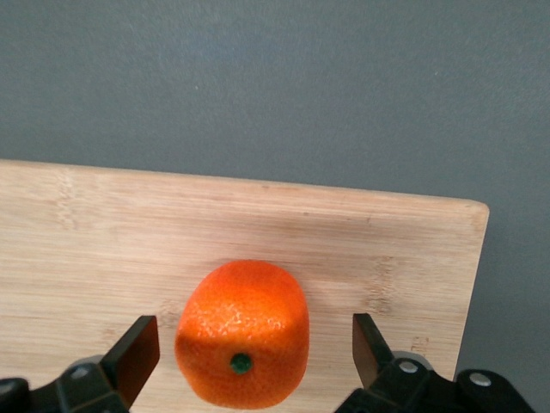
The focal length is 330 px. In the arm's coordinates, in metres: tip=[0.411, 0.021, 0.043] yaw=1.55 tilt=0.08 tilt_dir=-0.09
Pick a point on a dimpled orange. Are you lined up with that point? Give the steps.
Dimpled orange: at (243, 343)
Going straight down, the gripper lands at: (256, 336)
Error right in the picture ≈ -0.004 m
Error up in the picture ≈ 0.009 m, ignoring height (the point only appears below the landing spot because of the viewpoint)
Picture right, in the arm's axes = (cos(yaw), sin(yaw)) = (cos(1.55), sin(1.55)) = (0.021, 1.000)
Picture up, in the arm's axes = (-sin(yaw), cos(yaw)) = (-1.000, 0.021)
Move = error right × picture right + error up × picture up = -0.004 × (0.021, 1.000) + 0.009 × (-1.000, 0.021) = (-0.009, -0.004) m
New position = tip + move = (0.411, 0.021) + (-0.009, -0.004) = (0.402, 0.017) m
Distance to move = √((-0.009)² + (-0.004)²) = 0.010 m
Lined up (within 0.02 m)? 0.010 < 0.02, so yes
